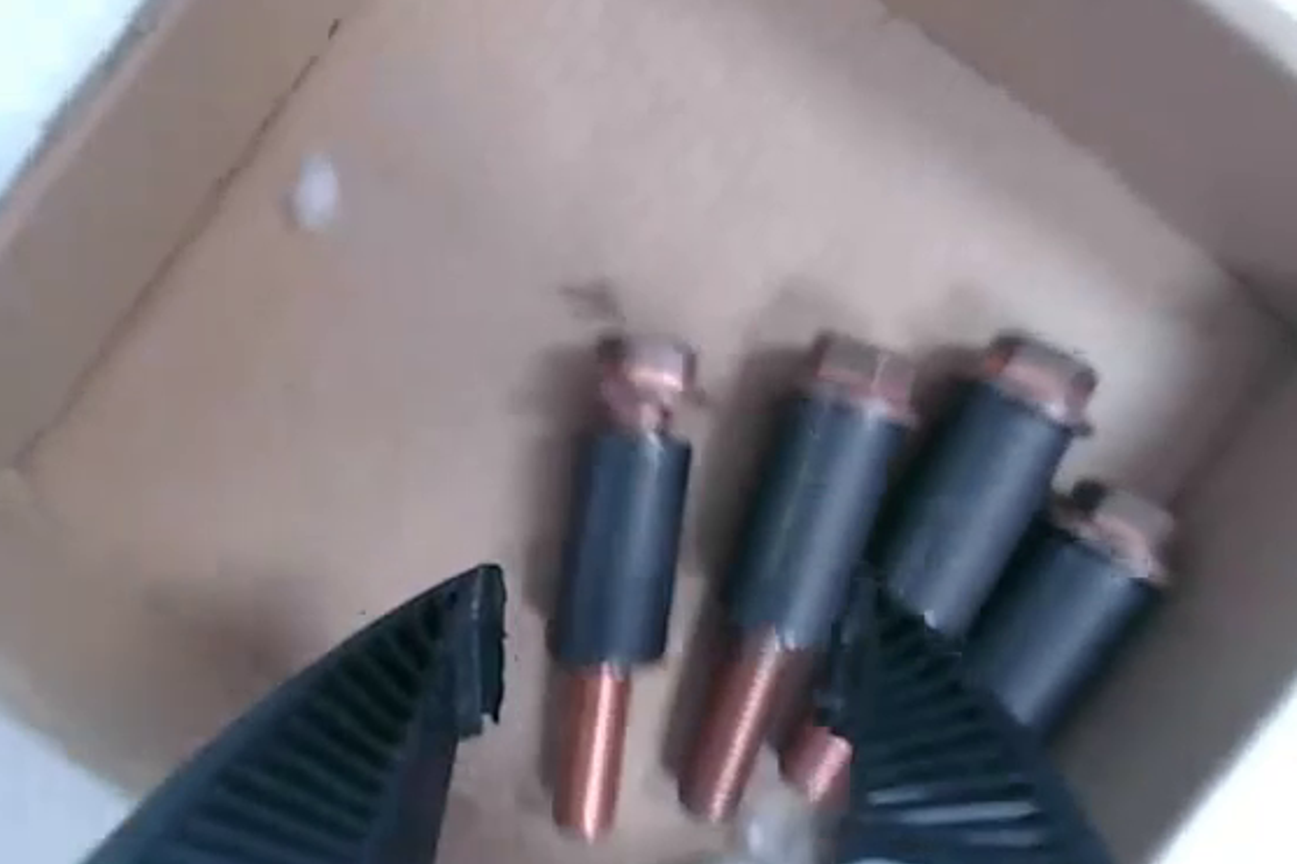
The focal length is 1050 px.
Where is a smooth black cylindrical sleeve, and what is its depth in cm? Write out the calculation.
Location: (620, 546)
Edge pixels: (605, 663), (637, 437)
Apparent size = √((637 − 605)² + (663 − 437)²) = 228 px
Real size ≈ 3.6 cm
Depth = focal length × real size / apparent size = 1050 × 3.6 / 228 = 16.6 cm
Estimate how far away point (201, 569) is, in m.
0.179
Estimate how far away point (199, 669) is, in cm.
17.2
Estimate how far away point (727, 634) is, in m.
0.176
